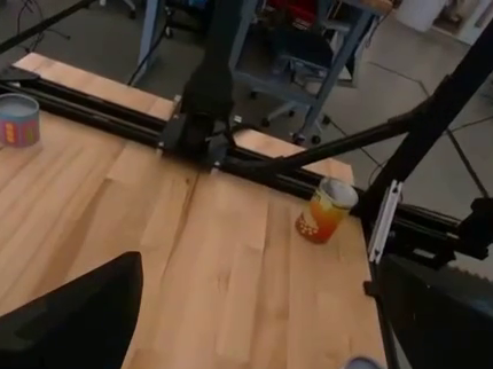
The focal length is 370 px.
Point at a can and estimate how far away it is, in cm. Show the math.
Position in the image: (335, 198)
Opposite edges: (308, 238), (344, 182)
Apparent span = √((344 − 308)² + (238 − 182)²) = 67 px
Actual span ≈ 11.2 cm
Depth = focal length × actual span / apparent span = 370 × 11.2 / 67 = 61.9 cm
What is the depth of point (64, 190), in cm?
55.9
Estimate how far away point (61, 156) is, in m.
0.609
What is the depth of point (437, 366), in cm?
8.3
